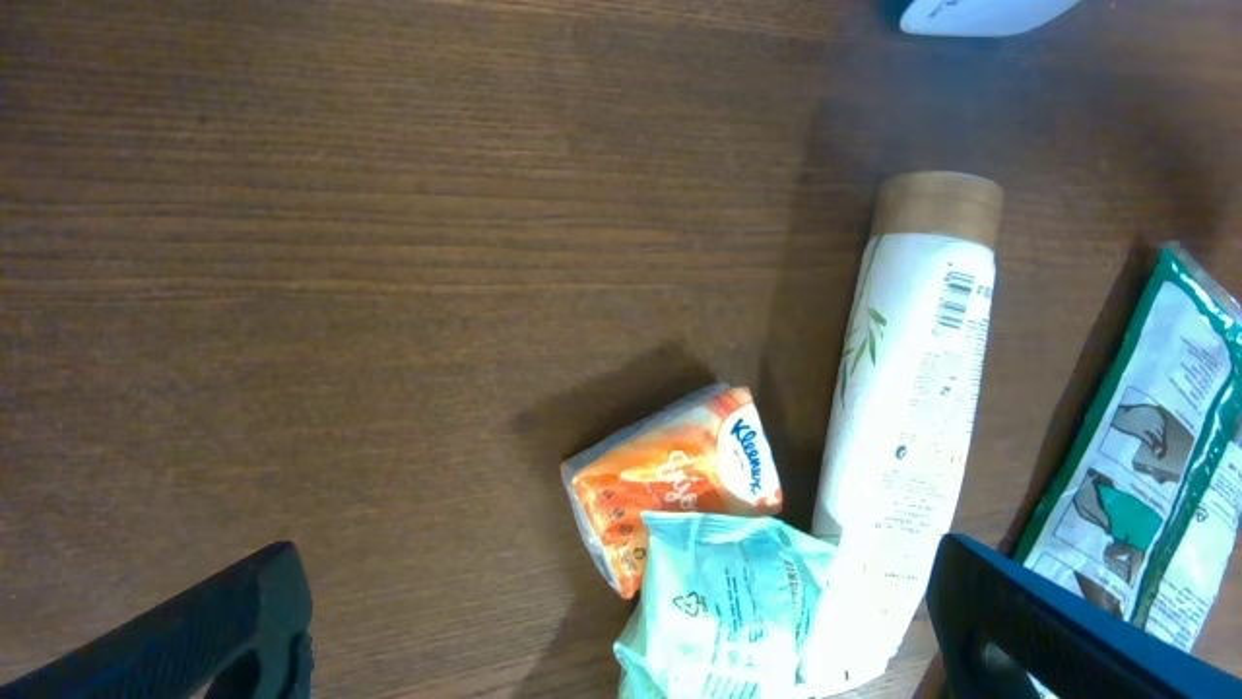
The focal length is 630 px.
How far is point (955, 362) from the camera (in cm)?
24.6
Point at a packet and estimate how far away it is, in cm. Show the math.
Position in the image: (687, 463)
Edges: (583, 536), (765, 440)
Size in the image = √((765 − 583)² + (536 − 440)²) = 206 px
Real size ≈ 7.6 cm
Distance from the camera = focal length × real size ÷ size in the image = 630 × 7.6 ÷ 206 = 23.2 cm
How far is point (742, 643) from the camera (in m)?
0.214
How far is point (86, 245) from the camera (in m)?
0.194
